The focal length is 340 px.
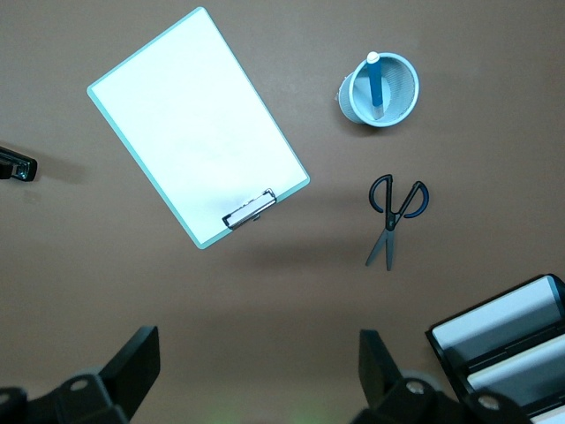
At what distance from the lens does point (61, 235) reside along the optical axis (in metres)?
0.576

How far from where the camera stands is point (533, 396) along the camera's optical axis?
48.7 cm

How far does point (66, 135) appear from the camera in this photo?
0.540m

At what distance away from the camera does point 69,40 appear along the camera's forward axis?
0.510 m

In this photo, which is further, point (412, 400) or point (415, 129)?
point (415, 129)

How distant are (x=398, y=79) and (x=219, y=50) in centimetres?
26.7

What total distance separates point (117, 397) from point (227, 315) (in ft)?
1.676

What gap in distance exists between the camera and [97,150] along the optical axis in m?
0.546

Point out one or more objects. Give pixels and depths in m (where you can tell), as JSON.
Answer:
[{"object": "pale blue mesh cup", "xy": [400, 93]}, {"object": "clipboard", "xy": [195, 124], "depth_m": 0.535}]

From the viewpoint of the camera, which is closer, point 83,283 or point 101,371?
point 101,371

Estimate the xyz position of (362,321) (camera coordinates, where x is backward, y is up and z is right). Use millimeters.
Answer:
(-610, -194, 139)

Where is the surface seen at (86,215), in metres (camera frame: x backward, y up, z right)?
(-0.569, -0.004, -0.331)

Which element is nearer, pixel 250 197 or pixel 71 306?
pixel 250 197

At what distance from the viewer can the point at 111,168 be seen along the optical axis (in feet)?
1.810

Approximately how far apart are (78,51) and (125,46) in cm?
7.4

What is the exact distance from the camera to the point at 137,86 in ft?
1.716

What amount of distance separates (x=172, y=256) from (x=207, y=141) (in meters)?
0.204

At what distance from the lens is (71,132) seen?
21.23 inches
